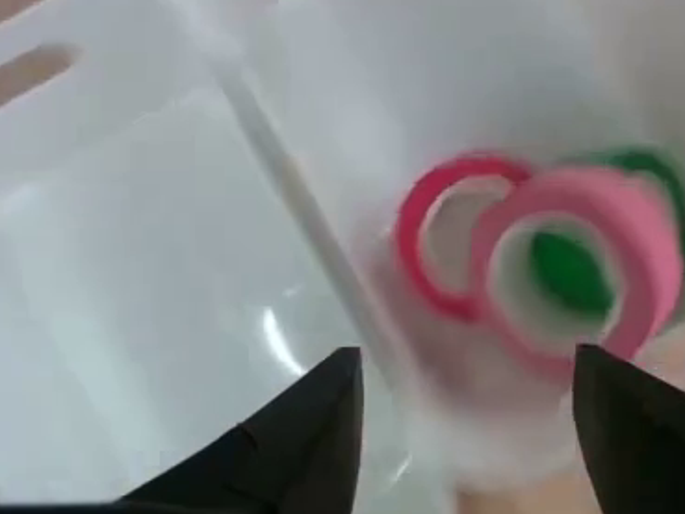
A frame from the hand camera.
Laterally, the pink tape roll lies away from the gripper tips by 0.039 metres right.
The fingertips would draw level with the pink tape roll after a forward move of 0.088 metres.
